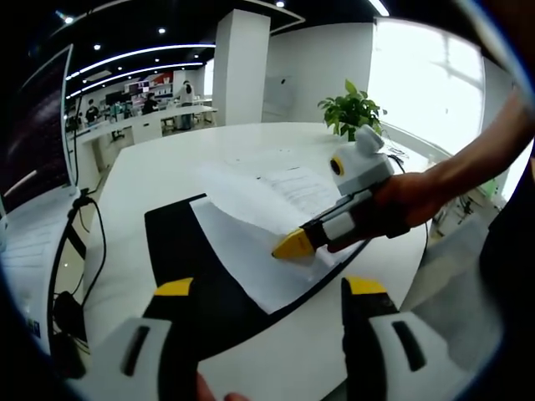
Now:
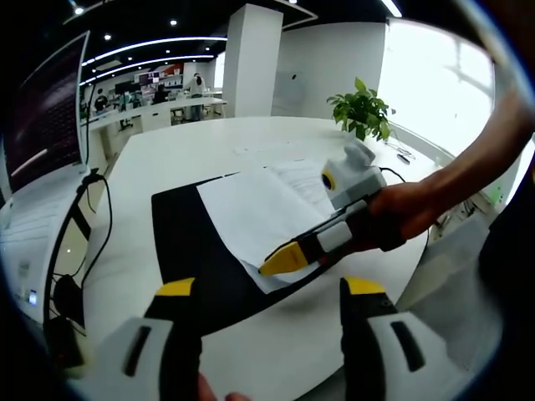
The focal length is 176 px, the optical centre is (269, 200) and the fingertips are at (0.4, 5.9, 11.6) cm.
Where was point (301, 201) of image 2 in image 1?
[297, 213]
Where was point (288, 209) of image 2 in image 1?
[285, 221]
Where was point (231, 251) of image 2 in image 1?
[228, 271]
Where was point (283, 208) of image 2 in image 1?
[280, 222]
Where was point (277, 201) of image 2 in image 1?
[272, 215]
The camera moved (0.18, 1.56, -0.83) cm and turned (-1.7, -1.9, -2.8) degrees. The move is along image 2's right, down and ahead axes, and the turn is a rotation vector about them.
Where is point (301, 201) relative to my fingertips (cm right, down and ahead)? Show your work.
In image 1: (297, 213)
Lens distortion: small
With the camera's turn undone = (297, 213) rotated by (1.7, 1.9, 2.8) degrees = (302, 209)
Shift in y = 209 - 201 = 8 px, too small to triangulate
Estimated depth ≈ 36.4 cm
Right of the camera = (x - centre x) · depth / focal length = (301 - 269) · 36.4 / 176 = 6.6 cm
Down from the camera = (y - centre y) · depth / focal length = (201 - 200) · 36.4 / 176 = 0.2 cm
Offset = (right, down, depth) - fingertips = (6.6, 0.2, 36.4) - (0.4, 5.9, 11.6) = (6.2, -5.7, 24.8) cm
Would the fingertips close on that exact spot? no
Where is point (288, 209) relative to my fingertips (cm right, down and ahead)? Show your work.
In image 1: (285, 221)
Lens distortion: small
With the camera's turn undone = (285, 221) rotated by (1.7, 1.9, 2.8) degrees = (290, 217)
Shift in y = 217 - 209 = 8 px, too small to triangulate
Estimated depth ≈ 34.3 cm
Right of the camera = (x - centre x) · depth / focal length = (288 - 269) · 34.3 / 176 = 3.7 cm
Down from the camera = (y - centre y) · depth / focal length = (209 - 200) · 34.3 / 176 = 1.8 cm
Offset = (right, down, depth) - fingertips = (3.7, 1.8, 34.3) - (0.4, 5.9, 11.6) = (3.3, -4.1, 22.7) cm
Would the fingertips close on that exact spot? no
